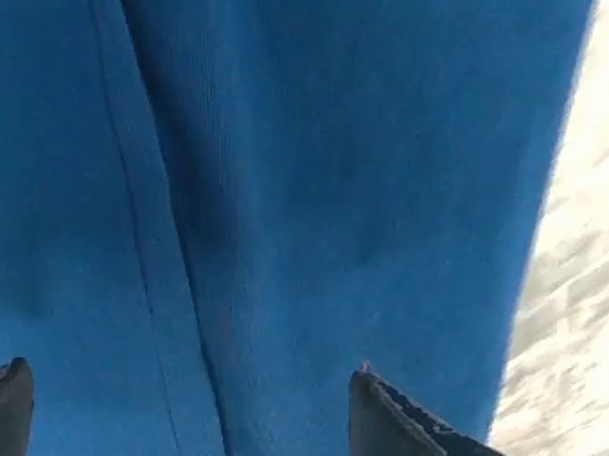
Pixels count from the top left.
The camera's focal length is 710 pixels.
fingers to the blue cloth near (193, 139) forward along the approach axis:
3.9 cm
